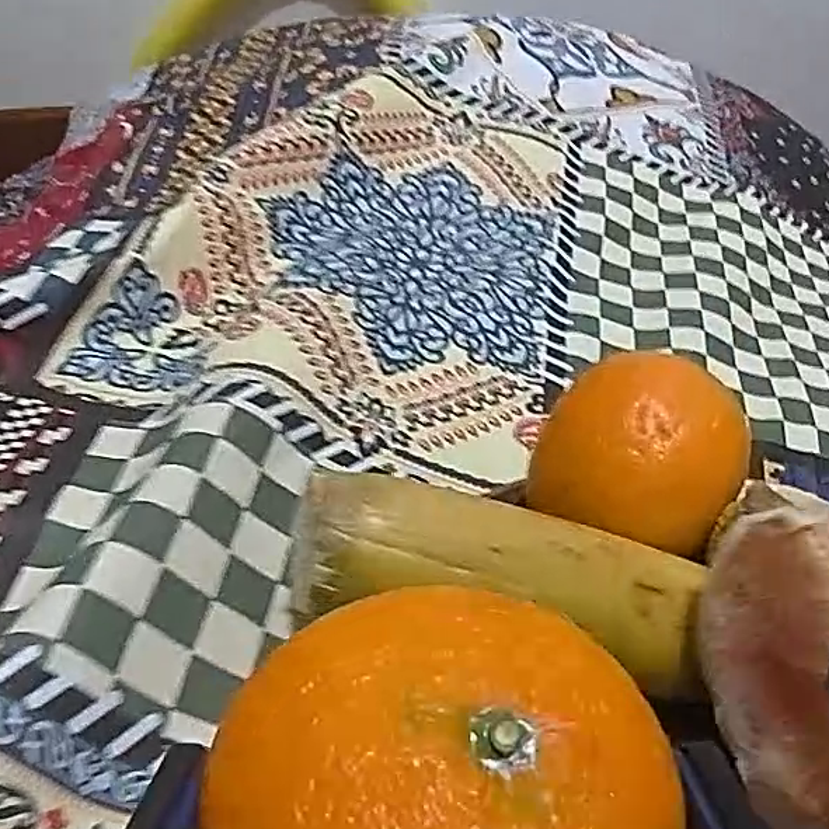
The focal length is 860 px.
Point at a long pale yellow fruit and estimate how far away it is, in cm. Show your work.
Location: (372, 530)
Endpoints: (296, 538), (693, 622)
Size in pixels = sqrt((693 - 296)^2 + (622 - 538)^2) = 406 px
Real size: about 8.9 cm
Depth = focal length * real size / size in pixels = 860 * 8.9 / 406 = 18.9 cm
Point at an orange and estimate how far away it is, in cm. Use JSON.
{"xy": [442, 790], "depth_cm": 9.4}
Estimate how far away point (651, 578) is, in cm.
19.1
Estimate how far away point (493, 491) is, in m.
0.259
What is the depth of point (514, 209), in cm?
36.7
